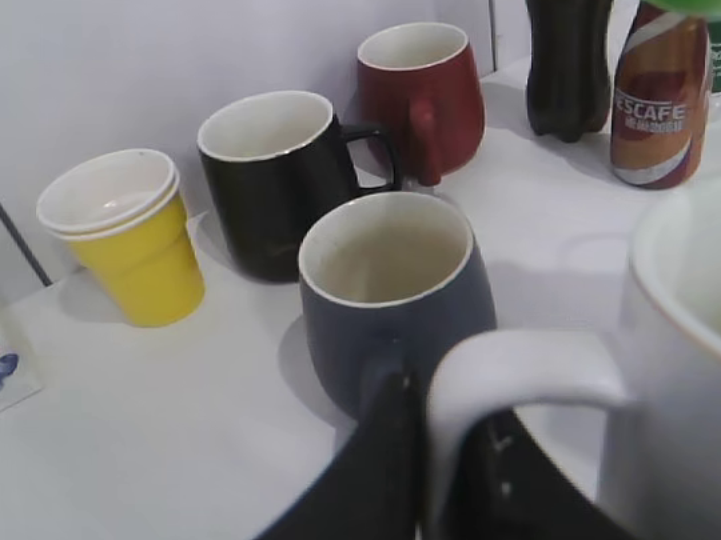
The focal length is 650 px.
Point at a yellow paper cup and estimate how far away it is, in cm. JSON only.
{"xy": [123, 234], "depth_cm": 33.8}
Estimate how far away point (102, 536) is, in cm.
28.7
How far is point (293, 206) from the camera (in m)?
0.37
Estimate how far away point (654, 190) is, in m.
0.43
